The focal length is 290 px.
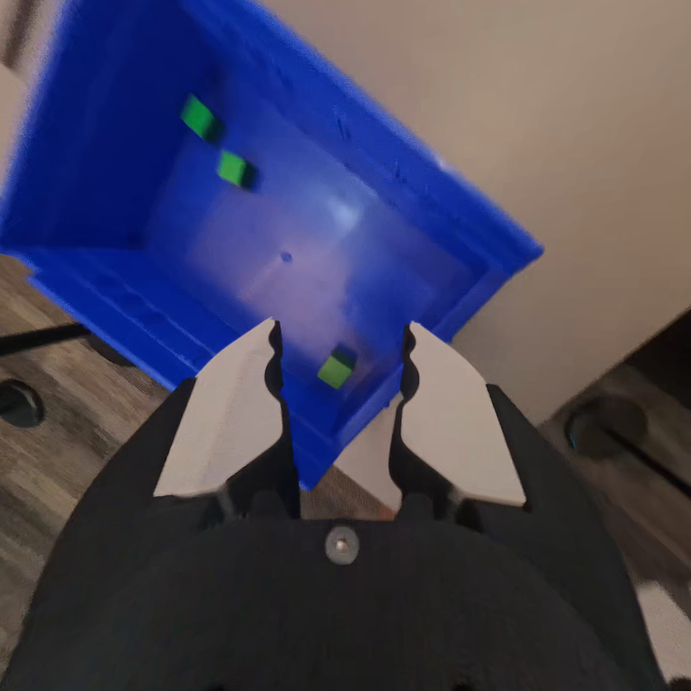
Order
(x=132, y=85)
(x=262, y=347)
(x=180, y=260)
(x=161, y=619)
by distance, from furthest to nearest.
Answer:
(x=180, y=260) > (x=132, y=85) > (x=262, y=347) > (x=161, y=619)

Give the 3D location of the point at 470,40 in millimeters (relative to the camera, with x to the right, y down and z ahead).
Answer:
(92, -224, 213)

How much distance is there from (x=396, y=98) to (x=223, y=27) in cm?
12.5

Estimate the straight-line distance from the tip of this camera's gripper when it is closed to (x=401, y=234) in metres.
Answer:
0.144

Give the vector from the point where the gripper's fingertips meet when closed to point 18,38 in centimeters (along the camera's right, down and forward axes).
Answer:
(-28.7, -26.0, 11.1)

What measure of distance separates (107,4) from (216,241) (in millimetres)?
145

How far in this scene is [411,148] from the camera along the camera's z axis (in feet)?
0.490

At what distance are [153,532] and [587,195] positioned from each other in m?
0.322

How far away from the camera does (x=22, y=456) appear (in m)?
1.472

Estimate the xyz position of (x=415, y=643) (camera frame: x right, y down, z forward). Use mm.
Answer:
(10, 41, 40)

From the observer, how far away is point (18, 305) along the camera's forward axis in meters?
1.222

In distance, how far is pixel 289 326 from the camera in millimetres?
285

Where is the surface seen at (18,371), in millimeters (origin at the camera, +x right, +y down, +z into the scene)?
(-1490, 117, 1321)

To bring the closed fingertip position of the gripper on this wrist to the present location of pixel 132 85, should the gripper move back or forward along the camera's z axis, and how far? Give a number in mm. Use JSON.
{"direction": "forward", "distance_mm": 53}

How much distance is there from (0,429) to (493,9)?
2290mm

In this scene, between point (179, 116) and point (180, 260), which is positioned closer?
point (179, 116)

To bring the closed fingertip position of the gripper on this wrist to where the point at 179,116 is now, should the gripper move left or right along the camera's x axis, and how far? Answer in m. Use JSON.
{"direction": "left", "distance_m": 0.135}

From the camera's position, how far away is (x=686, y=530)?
43.74 inches

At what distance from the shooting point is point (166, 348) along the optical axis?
0.223m

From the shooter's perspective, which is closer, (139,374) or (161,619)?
(161,619)

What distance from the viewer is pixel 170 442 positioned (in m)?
0.070

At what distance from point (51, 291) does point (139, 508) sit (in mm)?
223

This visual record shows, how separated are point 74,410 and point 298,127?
1705mm

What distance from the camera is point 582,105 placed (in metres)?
0.213

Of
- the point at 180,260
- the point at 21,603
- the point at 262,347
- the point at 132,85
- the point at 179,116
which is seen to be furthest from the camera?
the point at 21,603

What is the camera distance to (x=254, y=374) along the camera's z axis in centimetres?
9.2

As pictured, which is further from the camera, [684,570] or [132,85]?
[684,570]
